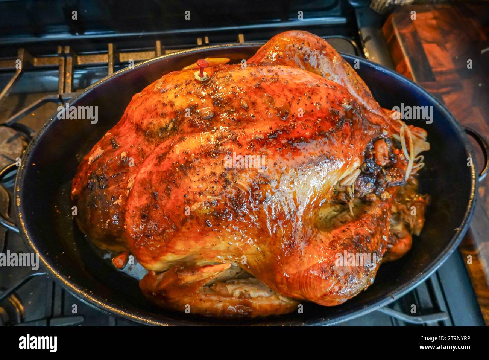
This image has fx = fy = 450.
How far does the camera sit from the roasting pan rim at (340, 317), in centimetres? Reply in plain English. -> From the viewpoint of this photo, the roasting pan rim at (340, 317) is 40.9 centimetres away.
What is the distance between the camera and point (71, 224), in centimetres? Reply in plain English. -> From the viewpoint of this photo, point (71, 224) is 49.9 centimetres away.
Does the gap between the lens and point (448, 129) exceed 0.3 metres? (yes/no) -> Yes
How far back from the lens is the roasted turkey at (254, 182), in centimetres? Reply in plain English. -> Relative to the camera, the roasted turkey at (254, 182) sits at a depth of 40.9 centimetres.
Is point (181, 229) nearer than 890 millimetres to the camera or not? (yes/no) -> Yes
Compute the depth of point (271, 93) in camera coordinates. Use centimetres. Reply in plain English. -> From where the picture was taken, point (271, 93) is about 43.2 centimetres away.
